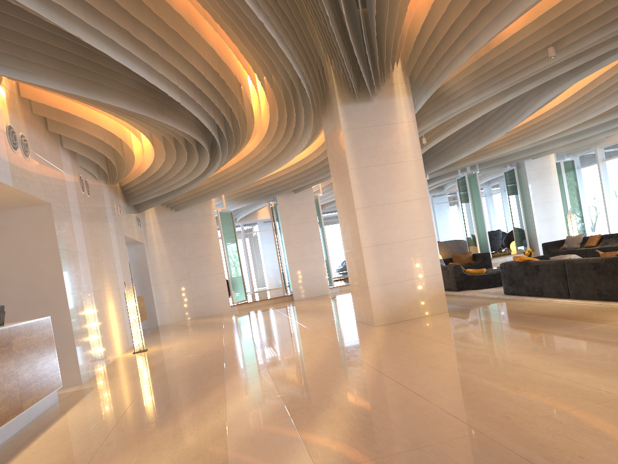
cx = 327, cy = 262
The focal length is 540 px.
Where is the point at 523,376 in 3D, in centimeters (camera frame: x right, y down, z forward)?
(155, 90, 422)

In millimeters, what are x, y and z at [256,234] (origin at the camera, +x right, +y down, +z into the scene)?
(-3369, -1331, 25273)

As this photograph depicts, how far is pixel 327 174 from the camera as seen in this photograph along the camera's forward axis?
1526 cm

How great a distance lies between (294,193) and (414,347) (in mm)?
12342

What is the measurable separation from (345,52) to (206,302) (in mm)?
12288

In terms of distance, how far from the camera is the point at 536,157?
19441 millimetres

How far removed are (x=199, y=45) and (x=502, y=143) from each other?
1212 centimetres

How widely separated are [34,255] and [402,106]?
5936mm

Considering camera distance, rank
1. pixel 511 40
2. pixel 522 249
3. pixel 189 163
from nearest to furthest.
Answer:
pixel 511 40 → pixel 189 163 → pixel 522 249

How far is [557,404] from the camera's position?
3451 mm

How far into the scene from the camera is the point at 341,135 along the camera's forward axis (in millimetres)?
8465

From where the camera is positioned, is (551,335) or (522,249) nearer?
(551,335)

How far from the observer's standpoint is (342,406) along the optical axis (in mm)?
4235

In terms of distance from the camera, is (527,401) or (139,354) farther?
(139,354)

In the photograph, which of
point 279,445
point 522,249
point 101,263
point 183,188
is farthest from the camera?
point 522,249

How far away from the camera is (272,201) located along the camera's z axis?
18223 millimetres

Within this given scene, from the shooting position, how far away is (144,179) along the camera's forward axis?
13.1 metres

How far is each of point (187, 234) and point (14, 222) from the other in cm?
1003

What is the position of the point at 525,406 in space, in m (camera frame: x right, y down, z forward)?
(1.30, 0.94, 3.51)

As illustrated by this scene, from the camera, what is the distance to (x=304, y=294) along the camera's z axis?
1789 centimetres

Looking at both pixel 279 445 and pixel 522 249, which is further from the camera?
pixel 522 249

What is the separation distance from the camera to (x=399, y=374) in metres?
4.97

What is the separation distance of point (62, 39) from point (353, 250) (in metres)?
5.06
